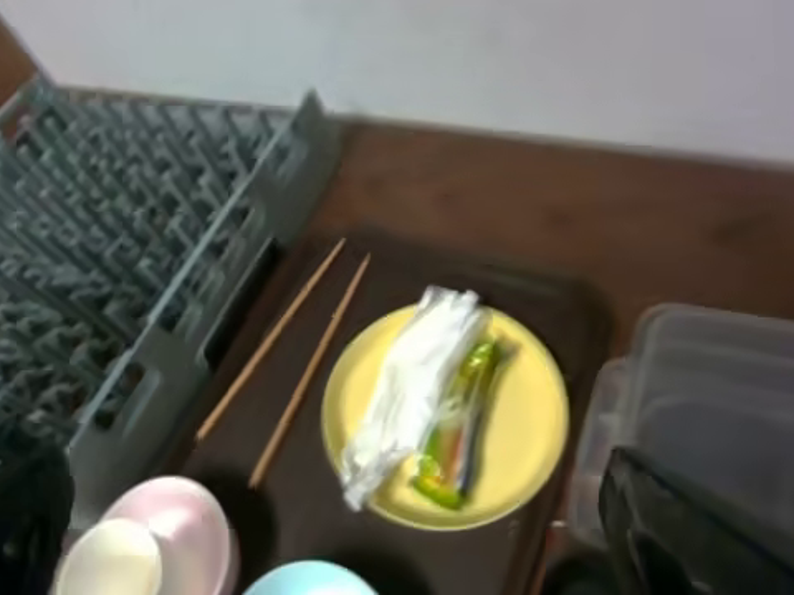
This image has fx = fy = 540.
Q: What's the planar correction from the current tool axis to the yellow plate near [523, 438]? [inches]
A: right 5.6 in, down 7.4 in
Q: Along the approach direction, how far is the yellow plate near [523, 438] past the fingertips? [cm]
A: 24.4 cm
